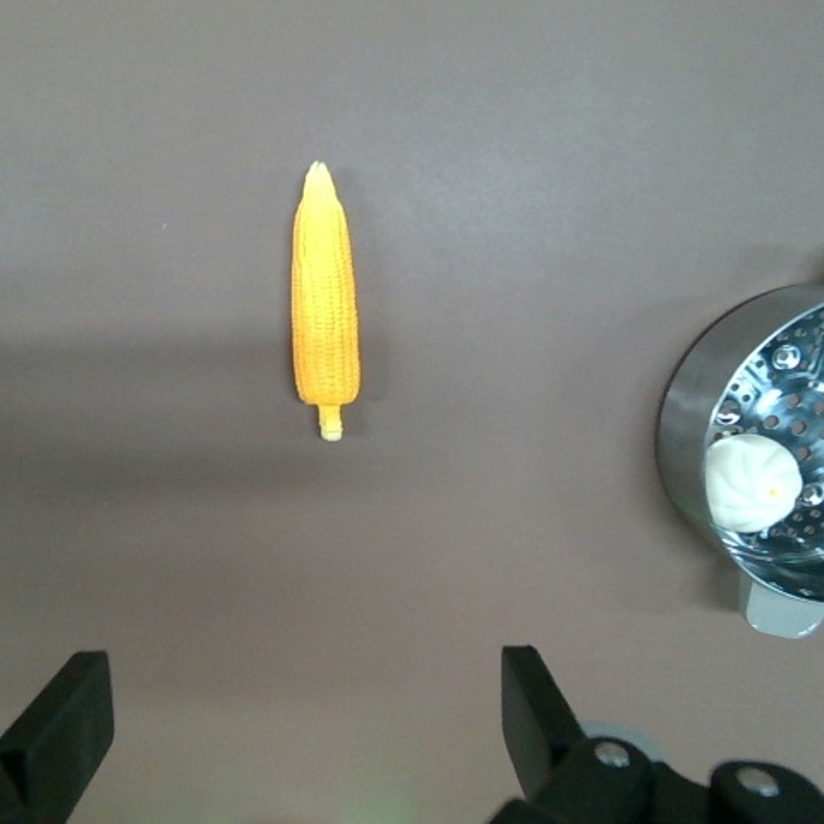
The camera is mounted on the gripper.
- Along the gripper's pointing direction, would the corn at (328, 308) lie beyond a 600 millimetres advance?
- Nope.
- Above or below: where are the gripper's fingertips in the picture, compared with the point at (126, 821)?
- Above.
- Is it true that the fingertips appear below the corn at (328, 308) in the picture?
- Yep.
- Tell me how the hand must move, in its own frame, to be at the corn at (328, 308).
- Left by 3 millimetres / up by 99 millimetres / forward by 336 millimetres.
